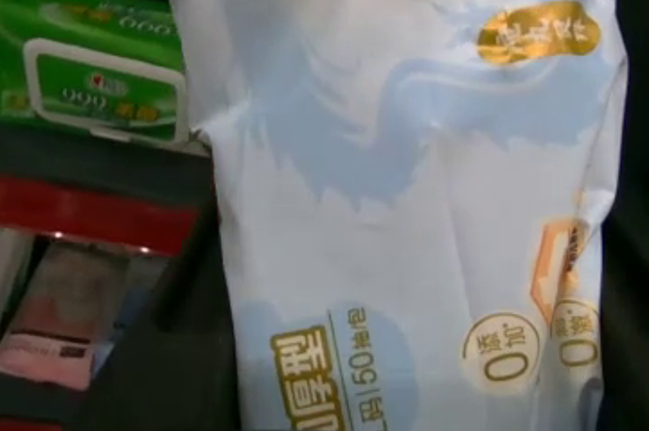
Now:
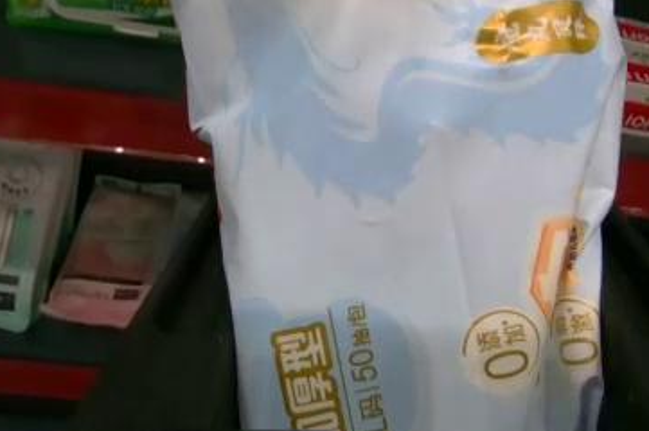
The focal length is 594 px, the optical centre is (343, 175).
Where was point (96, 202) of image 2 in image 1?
[50, 259]
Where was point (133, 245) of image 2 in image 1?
[84, 303]
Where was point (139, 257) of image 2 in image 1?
[88, 316]
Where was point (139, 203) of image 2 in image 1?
[92, 262]
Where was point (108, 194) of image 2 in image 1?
[62, 252]
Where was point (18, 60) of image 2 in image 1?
[3, 156]
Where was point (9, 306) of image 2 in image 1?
out of view
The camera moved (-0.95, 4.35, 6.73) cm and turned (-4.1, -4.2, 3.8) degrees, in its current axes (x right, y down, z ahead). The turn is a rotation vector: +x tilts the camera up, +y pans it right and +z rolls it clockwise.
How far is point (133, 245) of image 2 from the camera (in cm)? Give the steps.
Match in image 1: (84, 303)
Lens distortion: small
With the camera's turn undone = (84, 303) rotated by (4.1, 4.2, -3.8) degrees = (145, 271)
Shift in y = 271 - 245 = 26 px
Pixels from centre = 271 - 175 = 96 px
Depth = (focal length × move down - pixels from centre × move ahead) / shift = (594 × 4.35 - 96 × 6.73) / 26 = (2583.9 - 646.08) / 26 = 1937.82 / 26 = 74.5 cm
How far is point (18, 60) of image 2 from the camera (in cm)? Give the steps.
Match in image 1: (3, 156)
Lens distortion: small
With the camera's turn undone = (3, 156) rotated by (4.1, 4.2, -3.8) degrees = (56, 135)
Shift in y = 135 - 60 = 75 px
Pixels from centre = 135 - 175 = -40 px
Depth = (focal length × move down - pixels from centre × move ahead) / shift = (594 × 4.35 - (-40) × 6.73) / 75 = (2583.9 - (-269.2)) / 75 = 2853.1 / 75 = 38.0 cm
